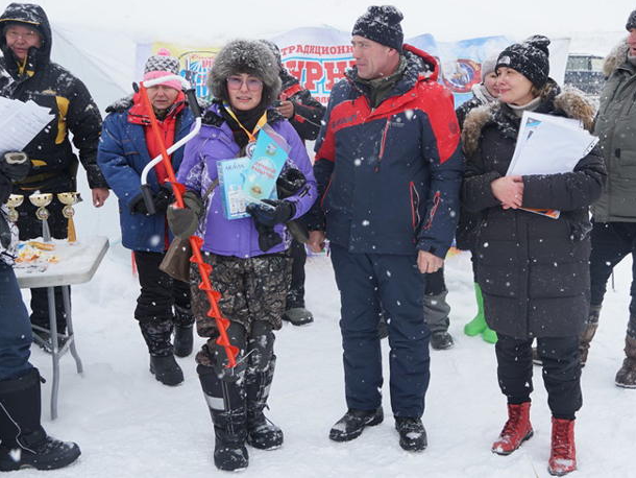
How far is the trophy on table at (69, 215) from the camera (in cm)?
341.9
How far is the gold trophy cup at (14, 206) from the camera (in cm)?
310.7
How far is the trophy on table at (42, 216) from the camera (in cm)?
336.7
